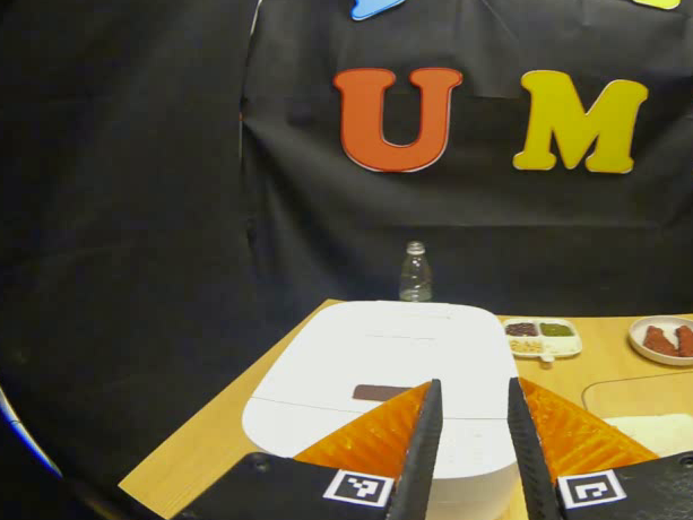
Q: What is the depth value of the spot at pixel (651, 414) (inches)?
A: 12.5 inches
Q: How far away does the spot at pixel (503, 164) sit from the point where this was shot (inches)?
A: 28.3 inches
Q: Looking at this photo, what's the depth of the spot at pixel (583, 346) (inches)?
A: 21.0 inches
